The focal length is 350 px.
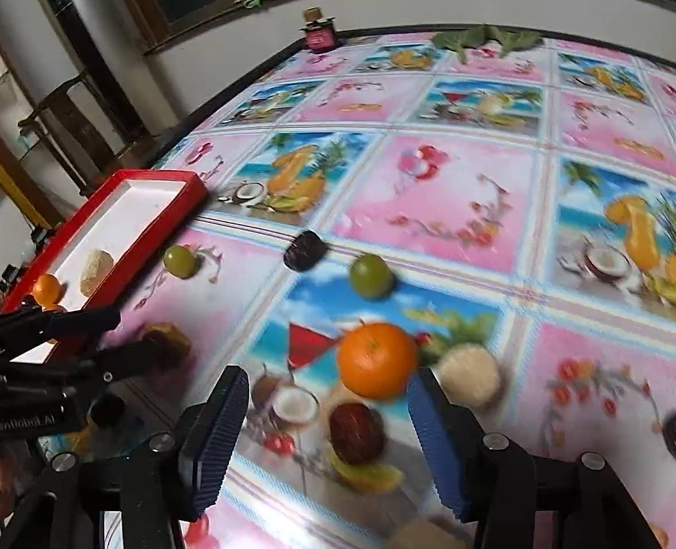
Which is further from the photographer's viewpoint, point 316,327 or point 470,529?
point 316,327

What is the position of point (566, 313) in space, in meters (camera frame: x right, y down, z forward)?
(0.122, 0.020, 0.159)

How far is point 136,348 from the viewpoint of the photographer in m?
0.166

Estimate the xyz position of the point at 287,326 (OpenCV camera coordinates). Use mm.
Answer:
(-30, 31, 204)

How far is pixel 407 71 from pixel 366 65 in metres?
0.082

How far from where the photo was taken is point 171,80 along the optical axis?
5.721ft

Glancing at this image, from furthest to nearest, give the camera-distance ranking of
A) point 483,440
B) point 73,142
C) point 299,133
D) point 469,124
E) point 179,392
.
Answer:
point 73,142, point 299,133, point 469,124, point 179,392, point 483,440

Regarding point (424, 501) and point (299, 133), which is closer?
point (424, 501)

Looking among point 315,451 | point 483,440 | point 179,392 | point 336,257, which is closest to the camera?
point 483,440

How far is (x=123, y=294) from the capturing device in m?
0.272

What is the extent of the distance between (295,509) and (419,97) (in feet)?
1.261

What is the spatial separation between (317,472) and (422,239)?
0.149 m

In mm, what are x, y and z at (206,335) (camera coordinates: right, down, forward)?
(-85, 39, 217)

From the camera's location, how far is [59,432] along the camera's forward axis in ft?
0.344

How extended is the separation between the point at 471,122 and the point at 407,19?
1.146 meters

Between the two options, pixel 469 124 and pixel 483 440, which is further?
pixel 469 124

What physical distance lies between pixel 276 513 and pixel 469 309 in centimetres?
14.2

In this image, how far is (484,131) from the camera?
274mm

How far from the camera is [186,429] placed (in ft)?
0.246

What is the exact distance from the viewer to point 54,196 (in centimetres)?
154.8

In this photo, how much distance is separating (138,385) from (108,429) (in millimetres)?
41

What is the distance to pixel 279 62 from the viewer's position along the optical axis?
60.1 cm

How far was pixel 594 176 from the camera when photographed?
0.211 meters
